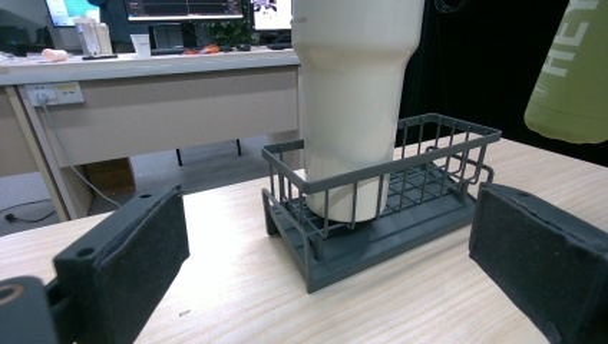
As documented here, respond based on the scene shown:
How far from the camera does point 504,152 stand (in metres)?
0.543

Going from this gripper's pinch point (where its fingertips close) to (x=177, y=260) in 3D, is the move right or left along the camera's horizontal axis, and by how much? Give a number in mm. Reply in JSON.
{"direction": "left", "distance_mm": 46}

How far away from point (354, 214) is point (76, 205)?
1.621 m

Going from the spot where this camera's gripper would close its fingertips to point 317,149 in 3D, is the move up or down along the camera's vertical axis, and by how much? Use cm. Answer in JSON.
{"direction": "up", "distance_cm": 2.6}

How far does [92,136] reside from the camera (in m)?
1.323

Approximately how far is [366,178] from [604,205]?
1.144 ft

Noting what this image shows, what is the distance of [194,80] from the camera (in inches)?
55.40

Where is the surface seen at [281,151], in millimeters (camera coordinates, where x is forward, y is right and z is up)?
(298, -21, 20)

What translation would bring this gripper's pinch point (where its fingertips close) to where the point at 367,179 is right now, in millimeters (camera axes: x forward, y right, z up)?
(142, 43, 1)

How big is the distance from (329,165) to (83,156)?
1.463 metres

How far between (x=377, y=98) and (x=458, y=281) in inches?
6.93

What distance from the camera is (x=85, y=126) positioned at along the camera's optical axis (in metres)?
1.294

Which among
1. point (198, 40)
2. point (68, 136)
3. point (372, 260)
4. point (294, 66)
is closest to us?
point (372, 260)

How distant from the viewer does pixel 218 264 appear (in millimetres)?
297

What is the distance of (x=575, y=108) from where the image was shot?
26.6 centimetres

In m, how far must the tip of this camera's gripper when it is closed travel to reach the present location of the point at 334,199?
0.150

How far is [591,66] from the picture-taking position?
0.249m

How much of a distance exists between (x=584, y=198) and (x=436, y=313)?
306 mm

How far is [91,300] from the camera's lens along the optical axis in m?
0.056

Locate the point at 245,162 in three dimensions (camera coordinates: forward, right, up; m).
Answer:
(2.154, -0.401, 0.066)

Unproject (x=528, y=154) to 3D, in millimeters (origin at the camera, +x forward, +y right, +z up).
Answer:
(532, 387, 31)

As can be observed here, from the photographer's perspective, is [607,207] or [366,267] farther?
[607,207]

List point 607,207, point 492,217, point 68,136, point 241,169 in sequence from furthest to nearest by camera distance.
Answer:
point 241,169 → point 68,136 → point 607,207 → point 492,217

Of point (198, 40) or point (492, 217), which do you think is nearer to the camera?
point (492, 217)

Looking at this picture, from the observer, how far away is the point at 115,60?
4.083ft

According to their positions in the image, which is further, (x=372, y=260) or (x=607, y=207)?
(x=607, y=207)

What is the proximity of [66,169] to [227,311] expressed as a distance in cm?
152.8
